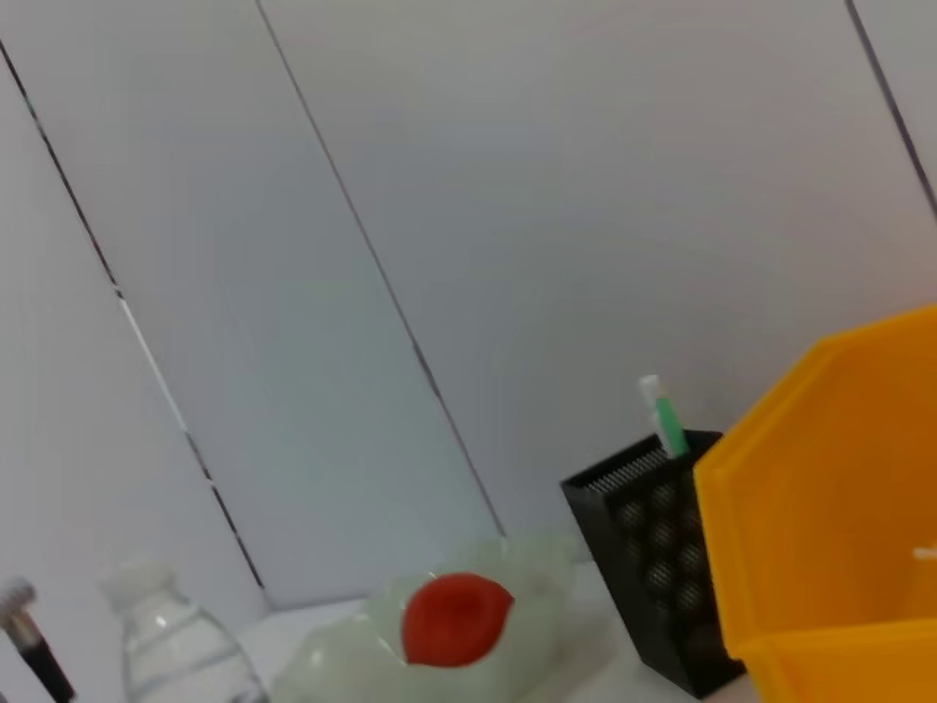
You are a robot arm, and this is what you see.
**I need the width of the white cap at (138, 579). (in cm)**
~1.8 centimeters.

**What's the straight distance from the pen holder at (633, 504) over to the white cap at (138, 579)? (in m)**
~0.237 meters.

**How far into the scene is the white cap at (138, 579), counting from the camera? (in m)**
~0.419 meters.

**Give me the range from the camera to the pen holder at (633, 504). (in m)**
~0.433 meters.

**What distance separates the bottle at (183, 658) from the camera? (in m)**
~0.420 meters.

